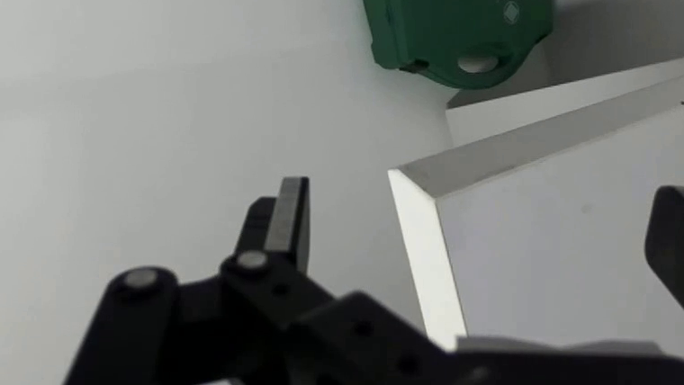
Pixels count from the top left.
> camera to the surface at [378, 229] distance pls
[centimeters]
About 99.8 cm.
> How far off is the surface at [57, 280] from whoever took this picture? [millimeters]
About 779 mm.
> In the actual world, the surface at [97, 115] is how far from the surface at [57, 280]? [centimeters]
About 21.5 cm.
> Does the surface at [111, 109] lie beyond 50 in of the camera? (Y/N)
N.
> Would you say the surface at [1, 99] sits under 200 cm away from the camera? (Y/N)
Y.
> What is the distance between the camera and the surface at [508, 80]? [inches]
About 45.6 in.
